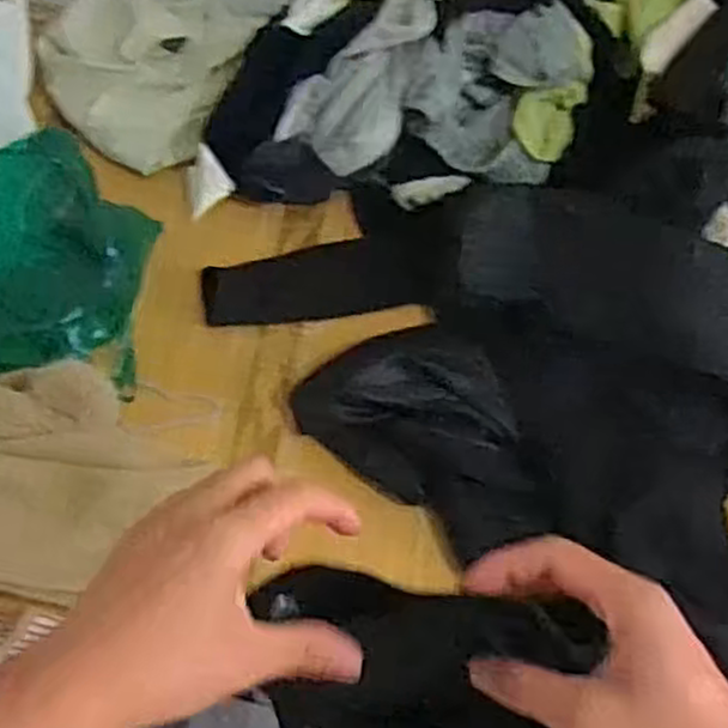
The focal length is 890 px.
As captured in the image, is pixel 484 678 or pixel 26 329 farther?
pixel 26 329

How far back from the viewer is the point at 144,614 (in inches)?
13.78

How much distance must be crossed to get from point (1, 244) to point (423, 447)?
25.94 inches

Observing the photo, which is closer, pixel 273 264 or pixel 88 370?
pixel 88 370

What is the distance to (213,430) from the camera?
1.164m

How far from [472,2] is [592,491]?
0.722 meters

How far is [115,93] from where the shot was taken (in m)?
1.412

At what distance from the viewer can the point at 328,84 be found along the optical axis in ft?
4.415

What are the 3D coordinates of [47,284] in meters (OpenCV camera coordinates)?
(-0.446, -0.112, 1.227)

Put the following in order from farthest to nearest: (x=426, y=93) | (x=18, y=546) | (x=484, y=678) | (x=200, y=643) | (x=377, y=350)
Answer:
1. (x=426, y=93)
2. (x=377, y=350)
3. (x=18, y=546)
4. (x=484, y=678)
5. (x=200, y=643)

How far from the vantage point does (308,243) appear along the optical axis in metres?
1.385

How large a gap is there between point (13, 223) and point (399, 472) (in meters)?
0.653

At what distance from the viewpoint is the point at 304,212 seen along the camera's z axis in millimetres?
1387

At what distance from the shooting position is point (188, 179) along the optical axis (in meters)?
1.364

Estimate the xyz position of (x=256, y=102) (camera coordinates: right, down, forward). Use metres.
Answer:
(-0.163, -0.397, 1.346)

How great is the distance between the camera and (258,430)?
1.183 metres

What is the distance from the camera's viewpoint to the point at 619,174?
1314mm

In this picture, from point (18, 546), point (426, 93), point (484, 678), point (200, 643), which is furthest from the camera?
point (426, 93)

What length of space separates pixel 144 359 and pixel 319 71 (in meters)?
0.518

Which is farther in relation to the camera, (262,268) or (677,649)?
(262,268)

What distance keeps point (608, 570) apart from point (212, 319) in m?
0.966

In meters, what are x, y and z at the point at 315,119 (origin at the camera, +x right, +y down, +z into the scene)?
(-0.075, -0.372, 1.355)

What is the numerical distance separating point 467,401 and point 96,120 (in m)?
0.760
